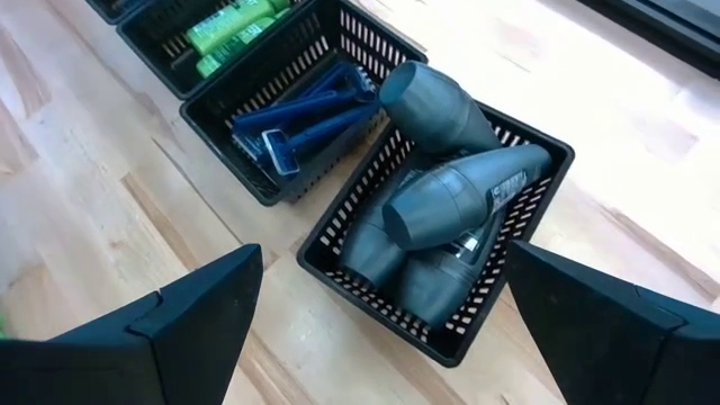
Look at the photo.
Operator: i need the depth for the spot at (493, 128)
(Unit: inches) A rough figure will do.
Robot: About 10 in
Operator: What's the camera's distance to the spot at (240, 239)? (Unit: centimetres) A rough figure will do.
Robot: About 29 cm
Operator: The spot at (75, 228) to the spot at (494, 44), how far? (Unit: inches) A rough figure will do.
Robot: About 16 in
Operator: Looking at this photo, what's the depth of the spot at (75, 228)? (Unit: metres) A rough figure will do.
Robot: About 0.31 m
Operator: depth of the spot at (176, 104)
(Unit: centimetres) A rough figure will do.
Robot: About 34 cm
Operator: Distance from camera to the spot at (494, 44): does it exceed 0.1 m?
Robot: Yes
